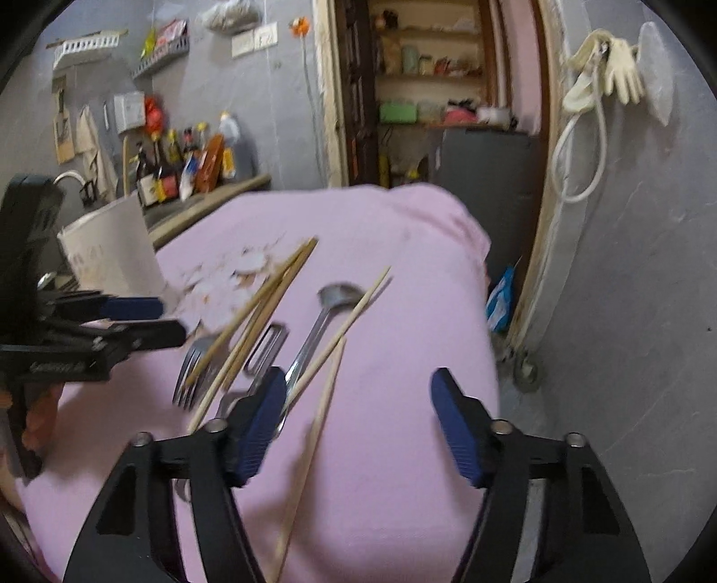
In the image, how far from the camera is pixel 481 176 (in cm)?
100.7

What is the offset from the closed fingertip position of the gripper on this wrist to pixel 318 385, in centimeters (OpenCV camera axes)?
(-2.4, 1.8, 3.8)

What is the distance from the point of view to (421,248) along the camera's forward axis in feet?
0.971

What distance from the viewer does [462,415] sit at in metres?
0.082

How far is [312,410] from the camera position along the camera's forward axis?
0.153 m

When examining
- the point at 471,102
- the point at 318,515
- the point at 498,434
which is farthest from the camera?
the point at 471,102

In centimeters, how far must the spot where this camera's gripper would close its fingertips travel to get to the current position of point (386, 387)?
4.1

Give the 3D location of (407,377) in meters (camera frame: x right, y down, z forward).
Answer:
(0.032, 0.049, 0.166)

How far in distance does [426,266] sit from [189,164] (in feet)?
2.813

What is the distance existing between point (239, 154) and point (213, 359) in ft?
2.592

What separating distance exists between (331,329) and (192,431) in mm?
126

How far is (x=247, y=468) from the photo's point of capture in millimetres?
65

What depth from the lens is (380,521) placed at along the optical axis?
0.098 m

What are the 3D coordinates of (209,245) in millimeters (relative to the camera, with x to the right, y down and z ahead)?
(-223, -82, 373)

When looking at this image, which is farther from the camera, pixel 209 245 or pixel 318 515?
pixel 209 245

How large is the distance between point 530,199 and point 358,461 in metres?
1.297

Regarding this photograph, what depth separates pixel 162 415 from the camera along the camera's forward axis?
0.146 meters

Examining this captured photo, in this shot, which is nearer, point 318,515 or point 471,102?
point 318,515

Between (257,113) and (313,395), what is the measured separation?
0.909m

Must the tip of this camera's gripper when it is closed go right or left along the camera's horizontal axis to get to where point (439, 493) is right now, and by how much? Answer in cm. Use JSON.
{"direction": "right", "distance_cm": 4.0}

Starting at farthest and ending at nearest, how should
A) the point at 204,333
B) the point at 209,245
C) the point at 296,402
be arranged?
the point at 209,245 > the point at 204,333 > the point at 296,402

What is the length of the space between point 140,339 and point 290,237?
26.5 centimetres

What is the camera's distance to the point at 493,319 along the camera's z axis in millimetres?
1140

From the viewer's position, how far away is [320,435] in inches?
5.46

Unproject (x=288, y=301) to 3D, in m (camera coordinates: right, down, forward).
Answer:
(-0.061, 0.002, 0.244)

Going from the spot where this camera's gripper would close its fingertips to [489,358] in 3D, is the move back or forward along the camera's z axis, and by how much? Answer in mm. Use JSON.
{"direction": "forward", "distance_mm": 48}
